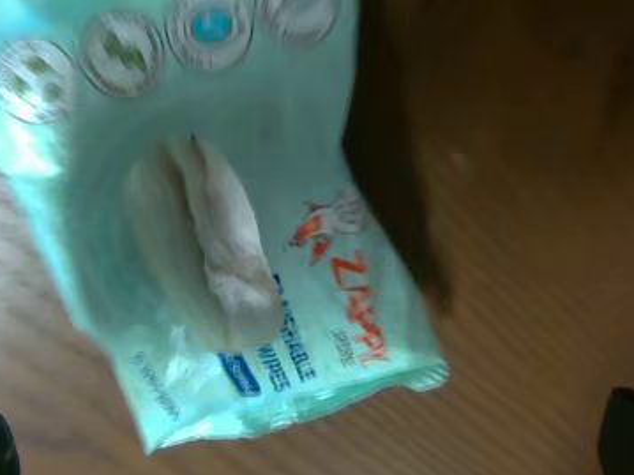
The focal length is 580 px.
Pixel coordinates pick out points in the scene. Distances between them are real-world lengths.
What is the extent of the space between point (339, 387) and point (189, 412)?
0.033 m

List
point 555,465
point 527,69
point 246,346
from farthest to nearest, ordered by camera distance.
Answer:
point 555,465 → point 527,69 → point 246,346

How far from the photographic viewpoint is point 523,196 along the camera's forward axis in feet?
0.502

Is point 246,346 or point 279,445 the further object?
point 279,445

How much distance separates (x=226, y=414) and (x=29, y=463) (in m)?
0.083

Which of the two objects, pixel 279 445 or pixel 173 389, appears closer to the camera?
pixel 173 389

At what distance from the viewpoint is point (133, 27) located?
0.294 ft

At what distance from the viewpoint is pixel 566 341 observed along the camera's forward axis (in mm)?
181

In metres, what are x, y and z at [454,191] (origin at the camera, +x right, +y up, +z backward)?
(0.035, 0.012, -0.148)

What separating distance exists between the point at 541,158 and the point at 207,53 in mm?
93

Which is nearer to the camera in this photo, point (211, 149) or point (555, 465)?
point (211, 149)

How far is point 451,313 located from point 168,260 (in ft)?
0.297

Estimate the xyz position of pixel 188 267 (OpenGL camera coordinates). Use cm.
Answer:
(-2.5, -0.6, -10.9)

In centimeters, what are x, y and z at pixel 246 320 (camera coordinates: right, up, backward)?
(-1.4, -1.7, -11.4)

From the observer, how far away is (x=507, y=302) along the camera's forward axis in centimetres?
16.9

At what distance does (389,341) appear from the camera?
125mm

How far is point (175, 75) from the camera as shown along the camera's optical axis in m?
0.095

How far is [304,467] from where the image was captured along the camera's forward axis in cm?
18.5

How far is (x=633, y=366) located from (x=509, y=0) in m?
0.130

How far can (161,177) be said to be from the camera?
10.3 cm

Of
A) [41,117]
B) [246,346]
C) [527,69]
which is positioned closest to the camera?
[41,117]

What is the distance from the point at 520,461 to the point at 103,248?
6.62 inches

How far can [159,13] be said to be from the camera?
0.090 meters
